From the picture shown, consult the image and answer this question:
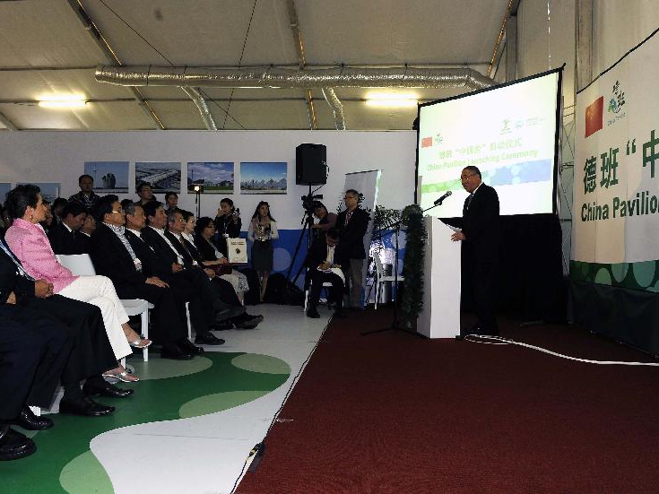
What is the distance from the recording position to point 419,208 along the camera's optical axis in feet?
18.1

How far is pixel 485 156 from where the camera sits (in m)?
6.54

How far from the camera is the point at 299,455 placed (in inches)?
90.5

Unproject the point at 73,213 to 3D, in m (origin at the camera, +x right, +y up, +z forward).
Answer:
(-2.06, 0.27, 4.88)

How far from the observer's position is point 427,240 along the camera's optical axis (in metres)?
5.41

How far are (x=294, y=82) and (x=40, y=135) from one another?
4.15m

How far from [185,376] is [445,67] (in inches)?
344

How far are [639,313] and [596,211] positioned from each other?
132 centimetres

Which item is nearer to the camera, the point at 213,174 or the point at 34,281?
the point at 34,281

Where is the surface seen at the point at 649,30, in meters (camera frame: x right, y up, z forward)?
(2.58, 1.74, 4.77)

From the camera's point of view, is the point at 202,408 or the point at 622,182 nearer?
the point at 202,408

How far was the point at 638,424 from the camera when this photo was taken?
8.98 ft

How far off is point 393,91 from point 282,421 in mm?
10143

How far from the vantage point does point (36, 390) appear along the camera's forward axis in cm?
265

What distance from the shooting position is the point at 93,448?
2.43 metres

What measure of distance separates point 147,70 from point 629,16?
8017mm

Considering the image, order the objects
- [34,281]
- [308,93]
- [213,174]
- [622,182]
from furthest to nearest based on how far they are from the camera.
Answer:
[308,93] → [213,174] → [622,182] → [34,281]

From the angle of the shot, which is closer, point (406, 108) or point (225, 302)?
point (225, 302)

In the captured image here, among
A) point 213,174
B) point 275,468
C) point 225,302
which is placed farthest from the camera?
point 213,174

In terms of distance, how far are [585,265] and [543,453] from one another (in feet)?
13.1

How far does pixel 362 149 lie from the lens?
361 inches

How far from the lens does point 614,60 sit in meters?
5.62

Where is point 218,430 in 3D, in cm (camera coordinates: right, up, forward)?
(-49, -81, 266)
